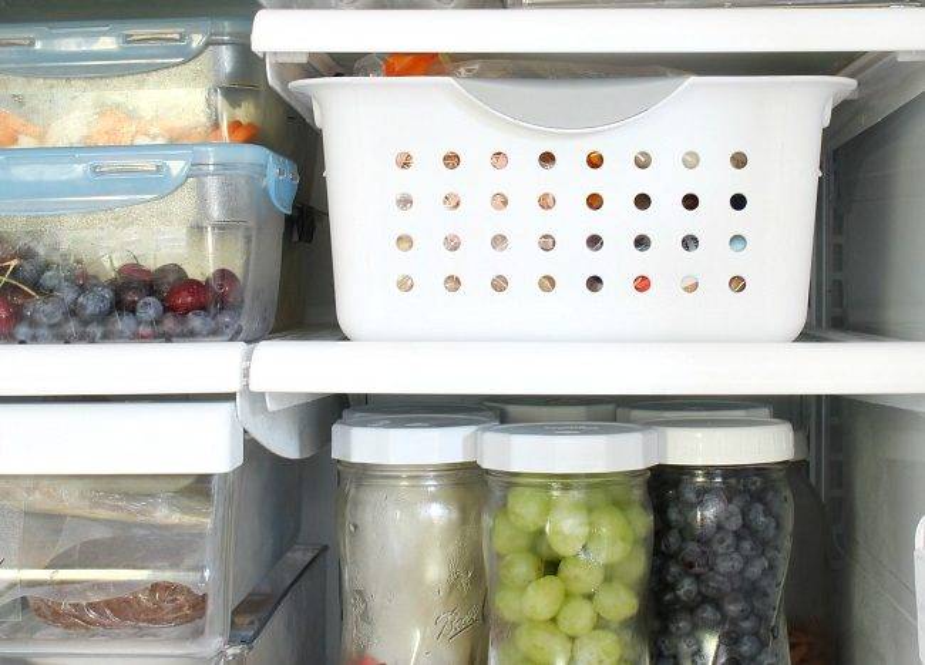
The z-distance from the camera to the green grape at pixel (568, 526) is 82.6 centimetres.
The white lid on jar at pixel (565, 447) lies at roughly 81.7 centimetres from the camera.
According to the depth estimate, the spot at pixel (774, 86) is 80.4 centimetres from the camera.
